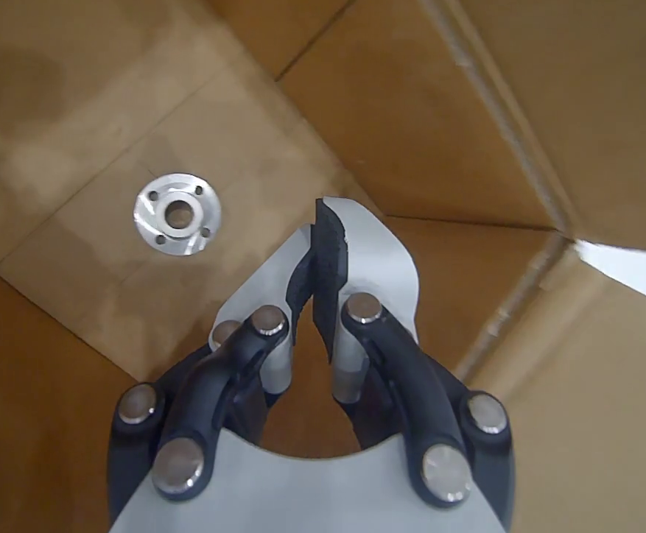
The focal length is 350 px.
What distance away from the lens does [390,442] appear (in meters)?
0.07

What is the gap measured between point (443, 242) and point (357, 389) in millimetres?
172

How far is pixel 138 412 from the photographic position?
71mm

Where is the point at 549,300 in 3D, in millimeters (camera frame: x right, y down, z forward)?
(116, 19, 183)

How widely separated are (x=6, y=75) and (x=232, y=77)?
0.14 metres

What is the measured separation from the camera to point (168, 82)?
0.766 ft

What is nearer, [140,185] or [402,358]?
[402,358]

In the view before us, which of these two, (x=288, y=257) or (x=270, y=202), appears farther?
(x=270, y=202)

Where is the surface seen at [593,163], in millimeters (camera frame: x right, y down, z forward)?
(110, -41, 138)

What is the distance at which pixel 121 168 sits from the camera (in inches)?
9.10

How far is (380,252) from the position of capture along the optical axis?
0.10 metres

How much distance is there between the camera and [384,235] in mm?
105

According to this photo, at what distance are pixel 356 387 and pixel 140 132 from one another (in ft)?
0.75

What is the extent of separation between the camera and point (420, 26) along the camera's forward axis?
0.14 metres

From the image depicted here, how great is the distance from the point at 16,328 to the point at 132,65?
0.586 feet

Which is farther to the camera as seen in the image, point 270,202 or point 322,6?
point 270,202

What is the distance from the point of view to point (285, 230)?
28.5 centimetres
